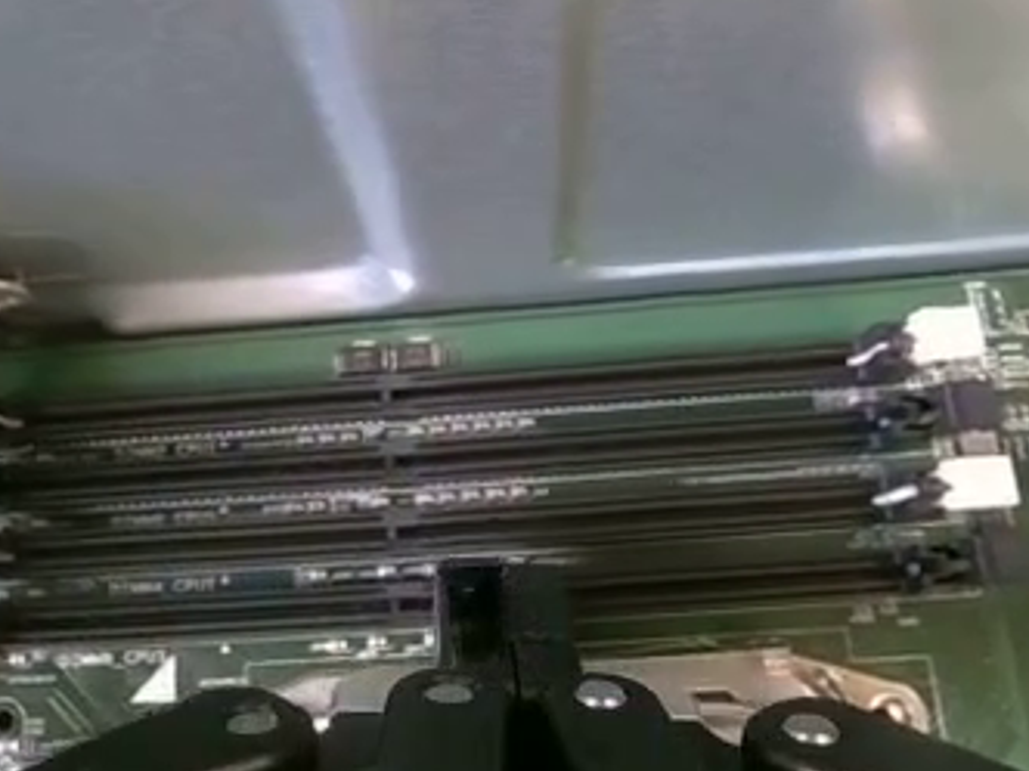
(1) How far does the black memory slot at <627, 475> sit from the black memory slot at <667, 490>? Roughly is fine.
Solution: 6 mm
